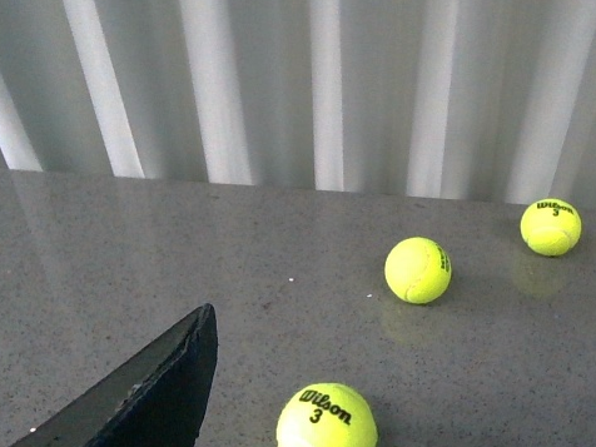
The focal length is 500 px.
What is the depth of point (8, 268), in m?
0.530
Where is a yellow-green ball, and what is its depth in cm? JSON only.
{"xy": [326, 426], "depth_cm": 31.7}
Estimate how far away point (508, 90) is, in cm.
64.3
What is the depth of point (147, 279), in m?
0.526
